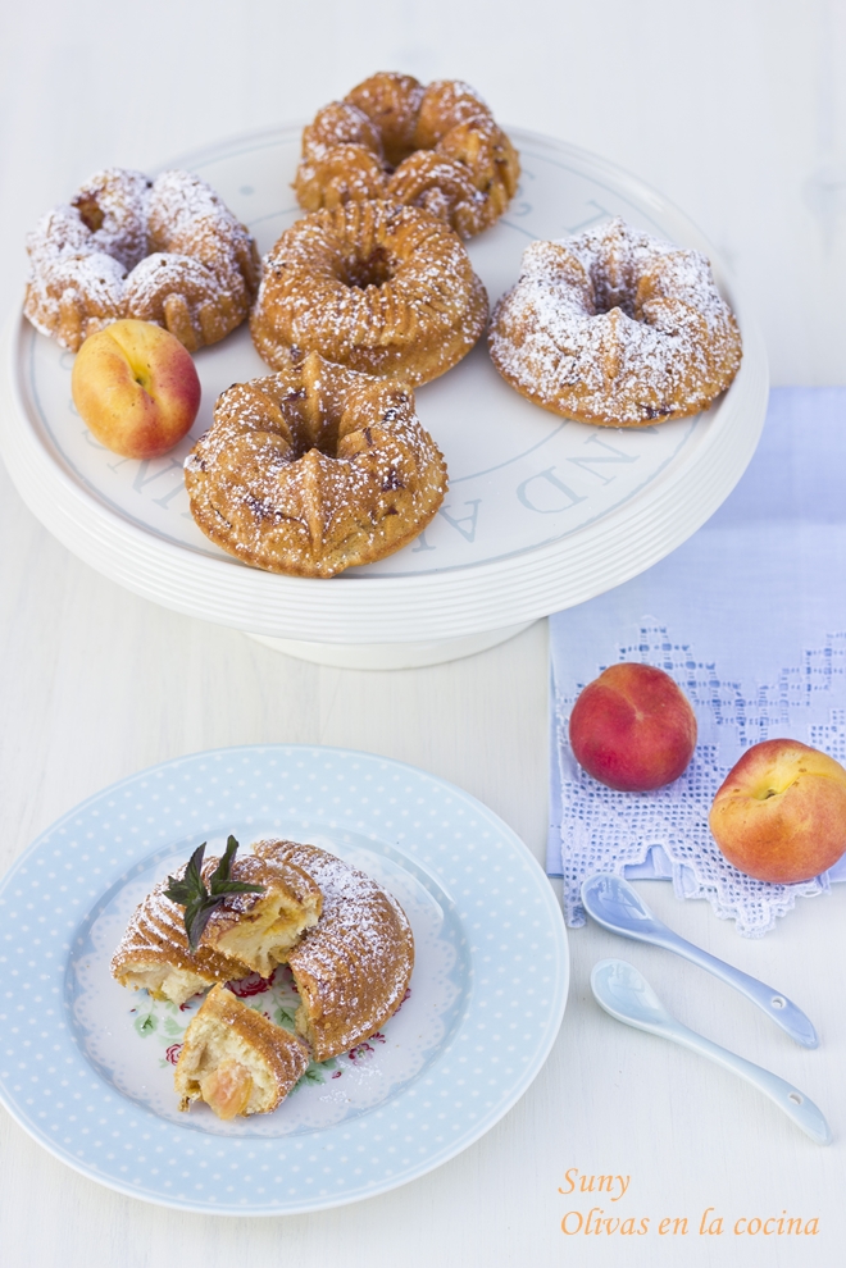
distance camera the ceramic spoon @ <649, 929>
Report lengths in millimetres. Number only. 775
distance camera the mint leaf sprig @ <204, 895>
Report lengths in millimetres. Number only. 719
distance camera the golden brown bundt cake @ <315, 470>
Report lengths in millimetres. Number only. 782
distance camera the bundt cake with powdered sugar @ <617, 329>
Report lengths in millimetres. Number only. 835
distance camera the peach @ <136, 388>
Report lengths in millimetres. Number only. 824
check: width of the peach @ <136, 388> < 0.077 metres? Yes.
